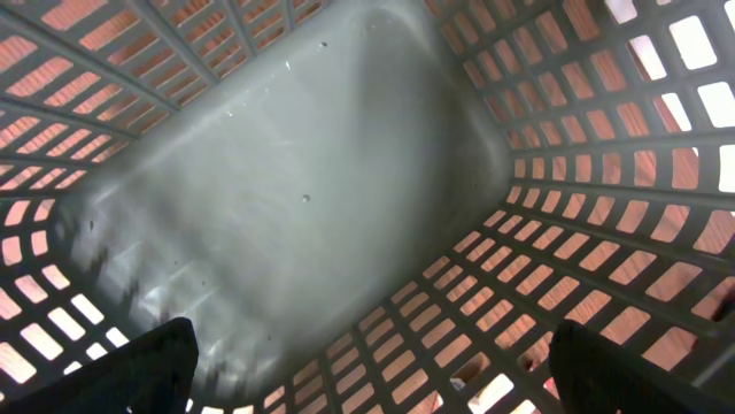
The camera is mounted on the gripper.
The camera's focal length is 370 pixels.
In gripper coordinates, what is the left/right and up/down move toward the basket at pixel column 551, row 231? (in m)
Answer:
0.131 meters to the right and 0.061 meters down
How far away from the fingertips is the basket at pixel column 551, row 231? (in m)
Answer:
0.218 meters
